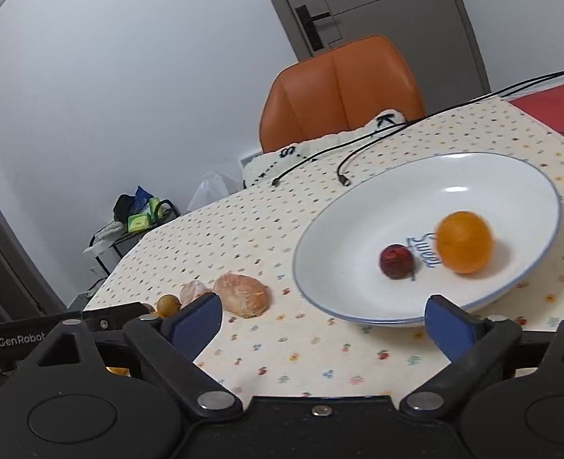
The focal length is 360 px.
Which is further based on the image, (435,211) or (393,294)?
(435,211)

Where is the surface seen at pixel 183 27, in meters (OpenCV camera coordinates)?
(-0.529, -1.012, 1.567)

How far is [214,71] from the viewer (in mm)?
1669

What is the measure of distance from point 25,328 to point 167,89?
1.84 metres

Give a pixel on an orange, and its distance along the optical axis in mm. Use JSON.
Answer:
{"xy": [463, 247], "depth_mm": 204}

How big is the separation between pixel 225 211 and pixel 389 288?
382mm

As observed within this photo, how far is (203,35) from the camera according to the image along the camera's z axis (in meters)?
1.58

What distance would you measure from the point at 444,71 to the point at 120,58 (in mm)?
1720

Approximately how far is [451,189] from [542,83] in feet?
1.29

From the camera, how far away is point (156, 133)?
186.4 centimetres

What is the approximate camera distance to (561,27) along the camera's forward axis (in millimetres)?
689

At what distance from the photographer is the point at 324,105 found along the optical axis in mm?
931

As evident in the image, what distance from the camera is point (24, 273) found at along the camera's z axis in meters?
2.27

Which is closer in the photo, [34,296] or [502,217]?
[502,217]

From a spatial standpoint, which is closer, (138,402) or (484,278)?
(138,402)

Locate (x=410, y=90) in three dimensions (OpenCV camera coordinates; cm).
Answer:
(28.4, -31.2, 72.2)

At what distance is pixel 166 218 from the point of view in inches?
77.09

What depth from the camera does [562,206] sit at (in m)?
0.22
